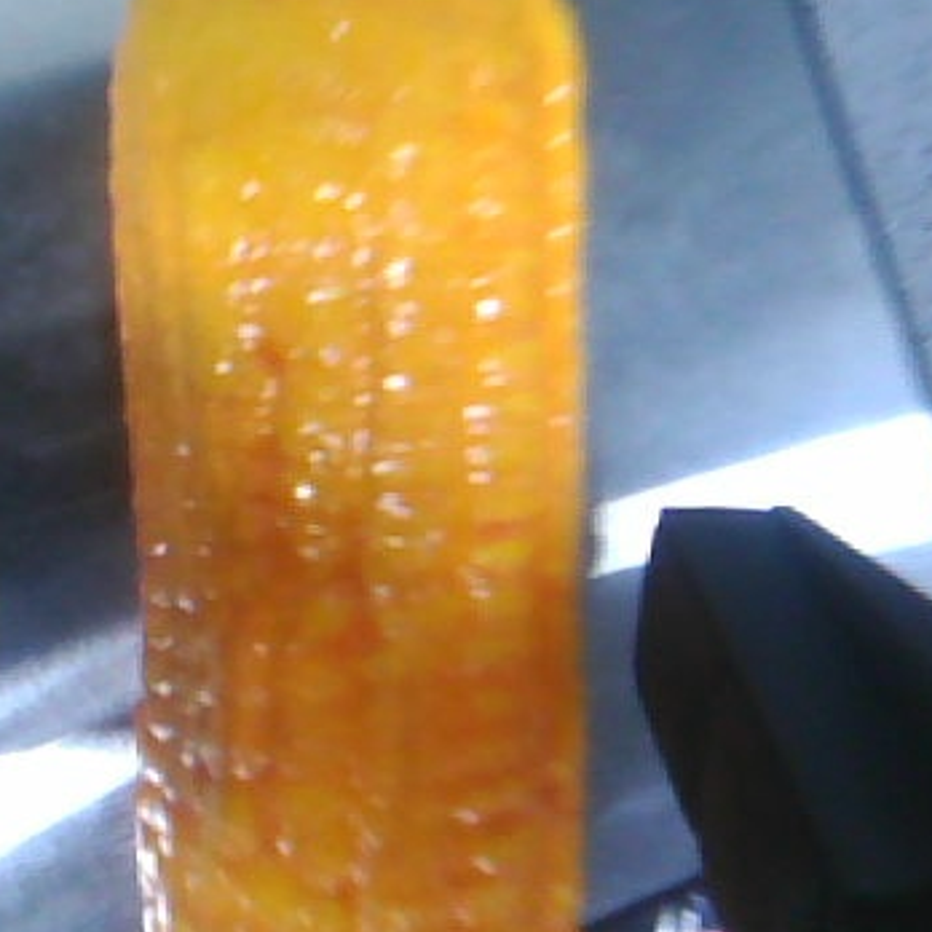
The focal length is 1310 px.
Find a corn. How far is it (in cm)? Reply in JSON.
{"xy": [346, 89], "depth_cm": 11.6}
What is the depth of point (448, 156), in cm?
11.8
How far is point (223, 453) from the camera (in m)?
0.116
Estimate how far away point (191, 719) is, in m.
0.118
